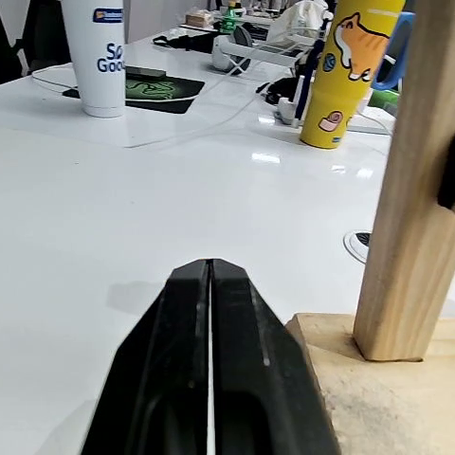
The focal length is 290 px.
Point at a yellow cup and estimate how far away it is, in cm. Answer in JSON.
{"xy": [363, 26], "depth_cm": 36.5}
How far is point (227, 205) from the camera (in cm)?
31.0
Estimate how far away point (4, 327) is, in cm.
17.6
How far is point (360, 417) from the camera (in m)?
0.11
